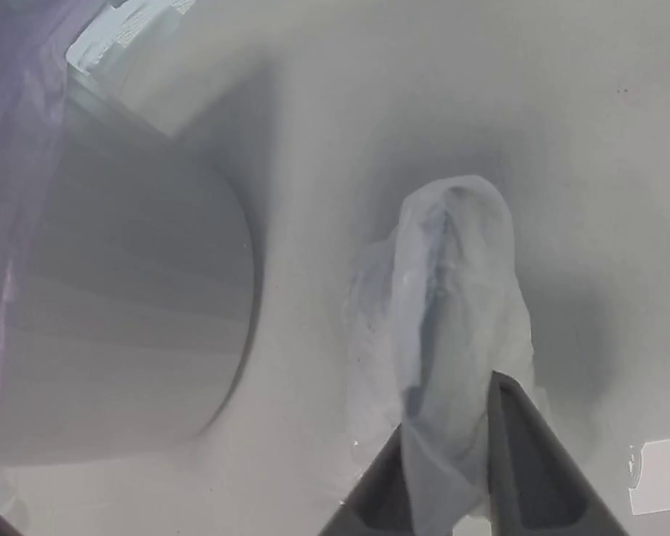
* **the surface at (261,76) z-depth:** 26.3 centimetres
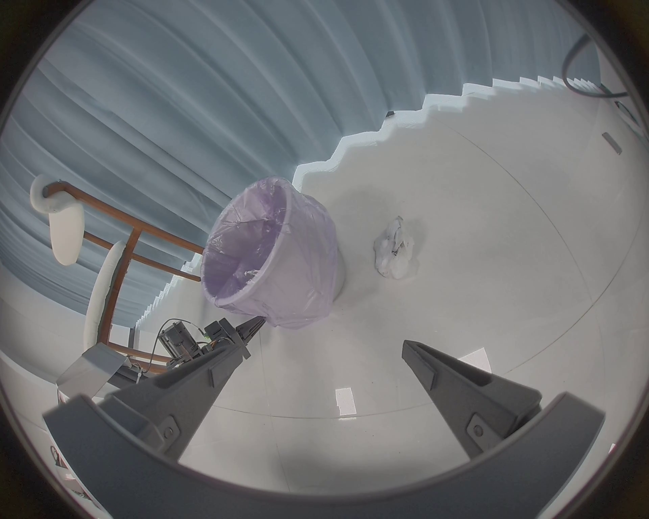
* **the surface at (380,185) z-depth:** 44.6 centimetres
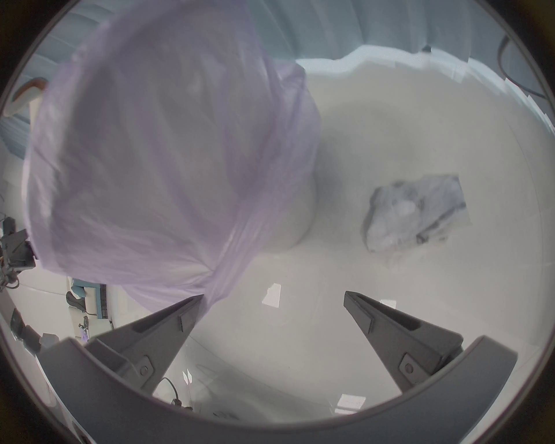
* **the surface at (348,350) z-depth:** 14.5 centimetres
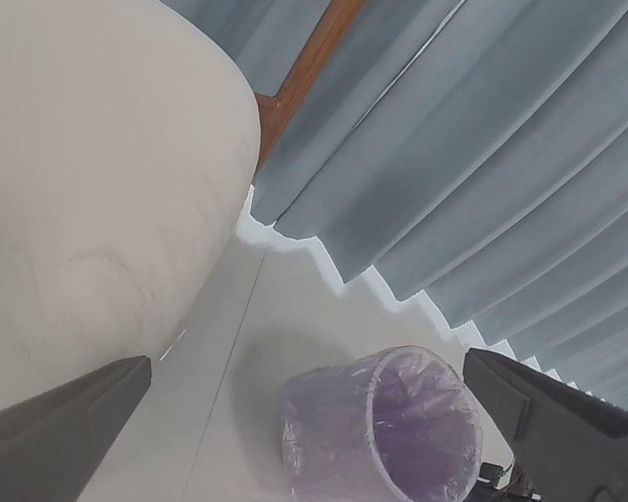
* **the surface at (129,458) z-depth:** 39.8 centimetres
